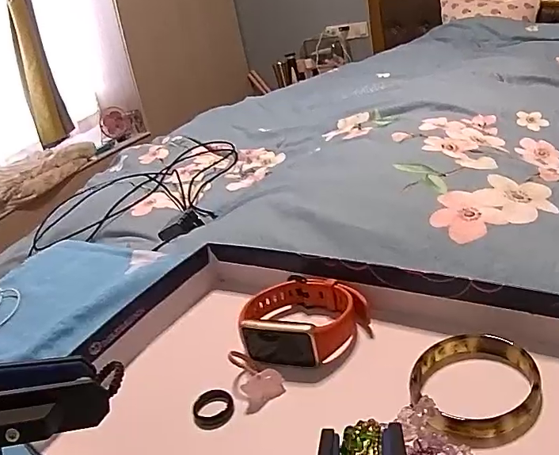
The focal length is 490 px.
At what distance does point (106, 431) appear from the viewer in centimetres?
24.1

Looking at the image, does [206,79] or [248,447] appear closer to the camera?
[248,447]

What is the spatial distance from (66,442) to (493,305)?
0.247 m

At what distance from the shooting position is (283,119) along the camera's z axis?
117.3 centimetres

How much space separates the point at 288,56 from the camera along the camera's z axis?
2.700 meters

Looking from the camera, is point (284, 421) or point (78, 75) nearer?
point (284, 421)

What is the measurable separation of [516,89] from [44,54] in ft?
7.510

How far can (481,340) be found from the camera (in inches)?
8.72

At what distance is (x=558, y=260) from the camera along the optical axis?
1.271ft

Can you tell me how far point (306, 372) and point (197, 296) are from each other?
0.122 m

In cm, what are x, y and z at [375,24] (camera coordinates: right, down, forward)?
(43.7, -103.6, 226.5)

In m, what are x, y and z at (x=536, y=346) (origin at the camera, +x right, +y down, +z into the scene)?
(0.128, 0.056, 0.213)

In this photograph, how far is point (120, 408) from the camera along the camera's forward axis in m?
0.257

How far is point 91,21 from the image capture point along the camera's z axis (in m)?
2.419

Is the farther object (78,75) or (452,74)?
(78,75)

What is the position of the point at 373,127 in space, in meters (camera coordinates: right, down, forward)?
(0.150, -0.170, 0.790)

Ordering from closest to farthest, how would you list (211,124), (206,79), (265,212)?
(265,212), (211,124), (206,79)

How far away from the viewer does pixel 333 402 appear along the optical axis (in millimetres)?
221

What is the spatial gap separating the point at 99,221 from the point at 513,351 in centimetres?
77.3

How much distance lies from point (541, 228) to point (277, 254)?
0.926 ft

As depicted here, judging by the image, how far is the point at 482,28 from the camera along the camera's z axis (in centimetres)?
167.3

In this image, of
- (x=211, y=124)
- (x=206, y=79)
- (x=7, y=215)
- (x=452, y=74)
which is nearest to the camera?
(x=452, y=74)

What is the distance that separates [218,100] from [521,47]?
1.831m
